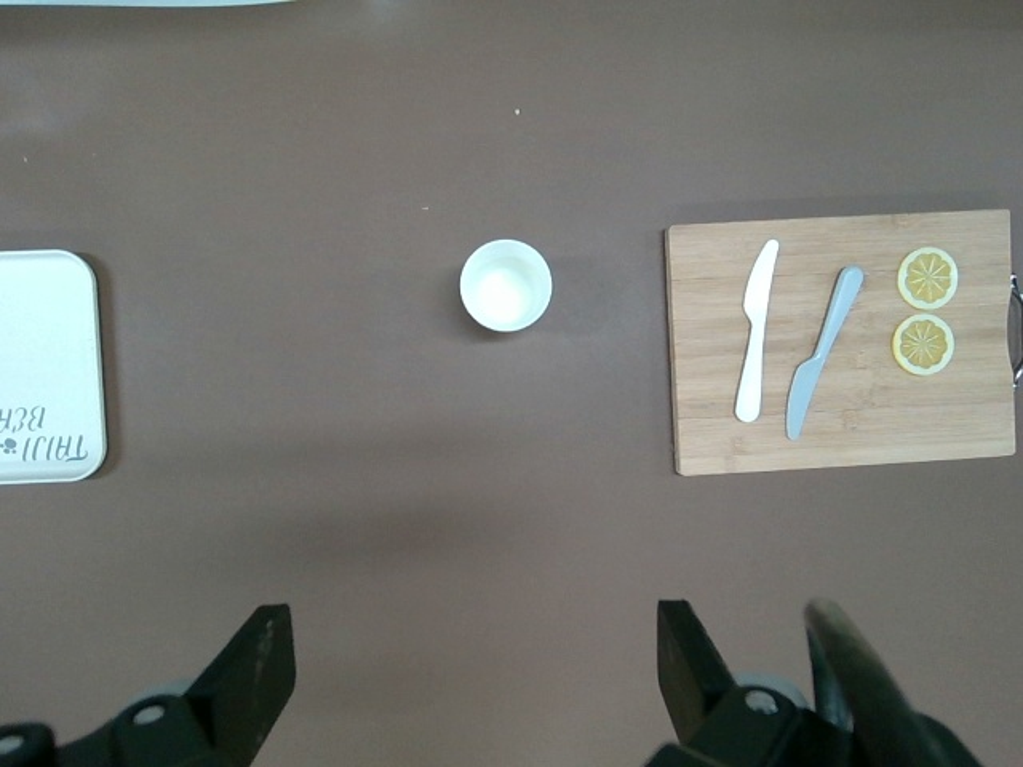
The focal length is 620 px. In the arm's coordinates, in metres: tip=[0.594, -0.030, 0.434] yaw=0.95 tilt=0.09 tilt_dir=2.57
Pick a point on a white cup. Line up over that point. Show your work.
White cup: at (505, 278)
Going straight down, the gripper lands at: (502, 437)
Offset right in the picture ≈ 0.006 m
Offset up in the picture ≈ 0.149 m
Picture right, in the arm's axes = (cos(yaw), sin(yaw)) = (cos(0.95), sin(0.95)) = (0.582, 0.813)
Picture up, in the arm's axes = (-sin(yaw), cos(yaw)) = (-0.813, 0.582)
Move = offset right · picture right + offset up · picture up = 0.006 · (0.582, 0.813) + 0.149 · (-0.813, 0.582) = (-0.118, 0.092) m
Target = tip + move = (0.594, -0.030) + (-0.118, 0.092) = (0.476, 0.062) m
Distance to move = √((-0.118)² + 0.092²) = 0.150 m
Lined up before moving (within 0.02 m)? 0.150 ≥ 0.02, so no
